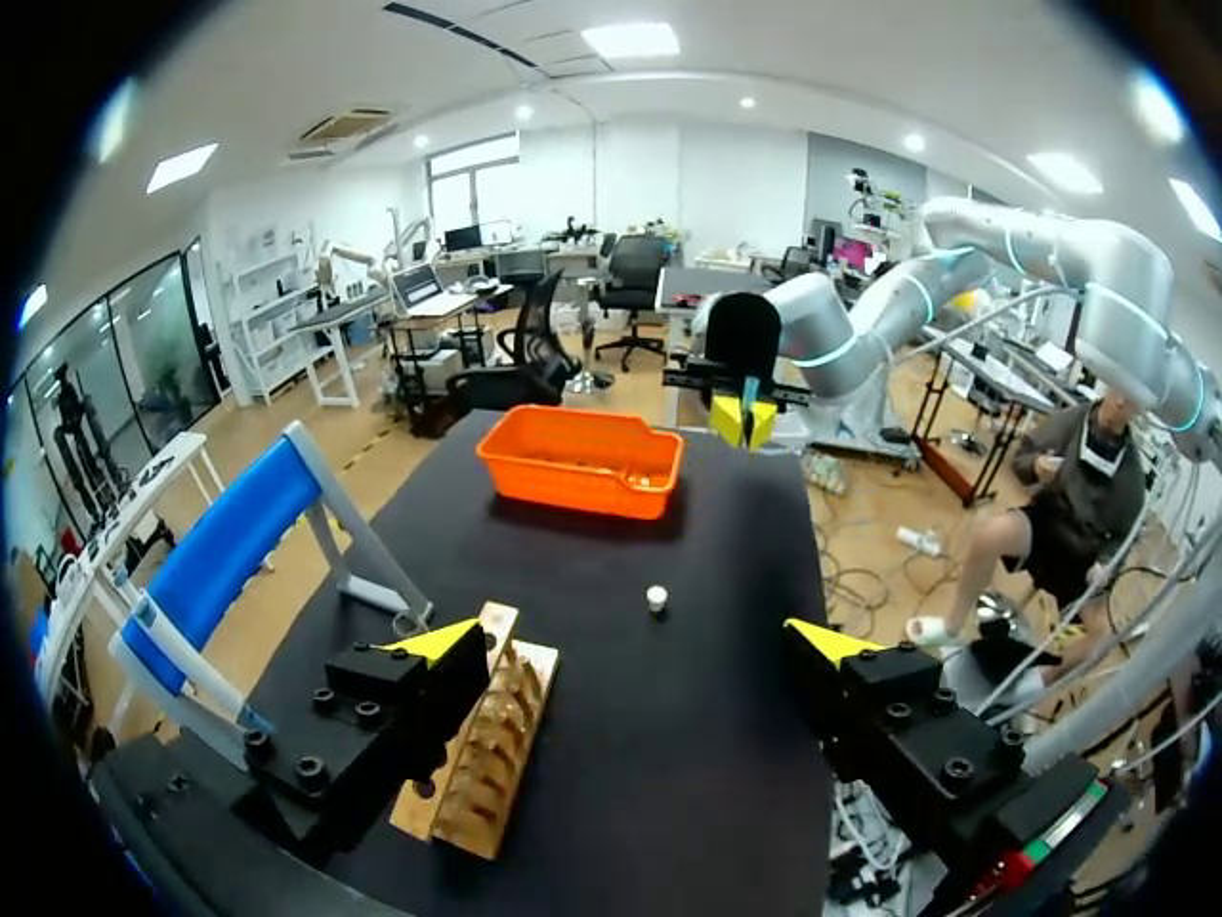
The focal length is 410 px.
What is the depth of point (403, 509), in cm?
59.5
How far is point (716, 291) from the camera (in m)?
1.92
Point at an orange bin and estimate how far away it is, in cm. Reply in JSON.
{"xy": [608, 486], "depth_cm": 55.2}
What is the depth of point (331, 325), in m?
2.15
